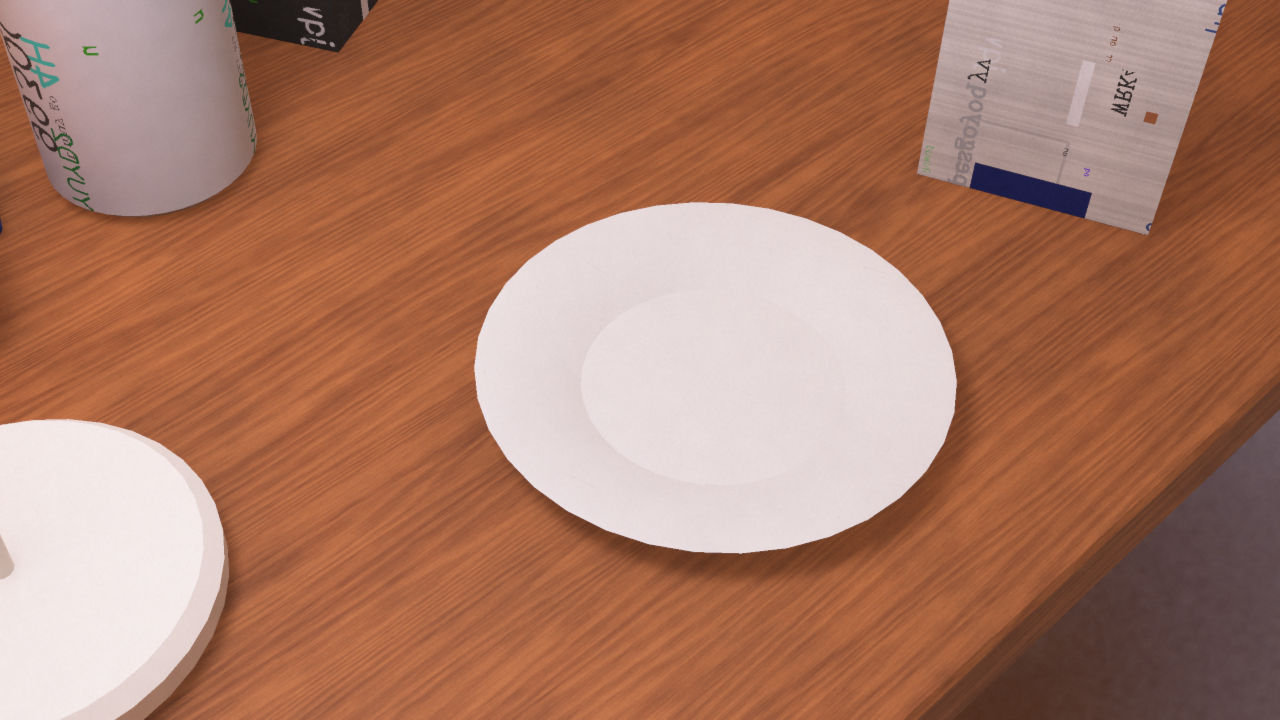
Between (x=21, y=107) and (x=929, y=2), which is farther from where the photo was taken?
(x=929, y=2)

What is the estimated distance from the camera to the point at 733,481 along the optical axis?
0.486 m

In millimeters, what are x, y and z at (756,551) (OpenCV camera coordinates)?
(34, 55, 455)

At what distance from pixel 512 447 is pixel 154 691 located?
0.410ft

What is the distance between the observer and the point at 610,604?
18.06 inches

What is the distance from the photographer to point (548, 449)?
0.483 m

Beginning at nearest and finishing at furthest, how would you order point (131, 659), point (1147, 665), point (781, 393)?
point (131, 659) < point (781, 393) < point (1147, 665)

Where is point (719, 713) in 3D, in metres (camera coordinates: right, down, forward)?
(0.022, 0.098, 0.434)

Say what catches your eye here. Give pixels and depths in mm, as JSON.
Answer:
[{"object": "plate", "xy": [715, 377], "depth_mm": 516}]

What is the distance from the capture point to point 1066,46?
0.534 m

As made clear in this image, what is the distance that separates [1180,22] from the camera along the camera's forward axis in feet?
1.681

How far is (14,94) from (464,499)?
0.914ft

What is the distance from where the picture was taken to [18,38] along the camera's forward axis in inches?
20.35

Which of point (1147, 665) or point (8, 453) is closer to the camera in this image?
point (8, 453)

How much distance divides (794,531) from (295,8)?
317 millimetres

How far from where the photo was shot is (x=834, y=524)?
1.515 ft

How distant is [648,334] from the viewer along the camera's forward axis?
20.84 inches

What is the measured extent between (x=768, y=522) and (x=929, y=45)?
27.4 cm
